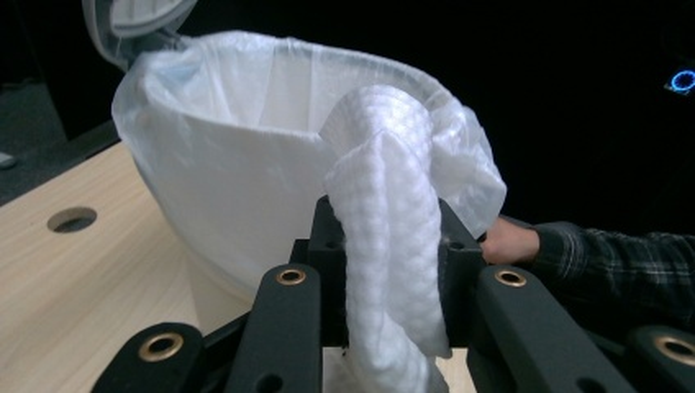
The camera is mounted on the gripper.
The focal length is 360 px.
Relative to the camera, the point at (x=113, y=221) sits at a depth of 43.3 cm.
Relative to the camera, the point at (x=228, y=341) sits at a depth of 6.5 cm.
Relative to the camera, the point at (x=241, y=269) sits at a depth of 22.7 cm.
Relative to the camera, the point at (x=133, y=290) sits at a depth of 36.3 cm.
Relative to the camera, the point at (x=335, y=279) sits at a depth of 7.9 cm.
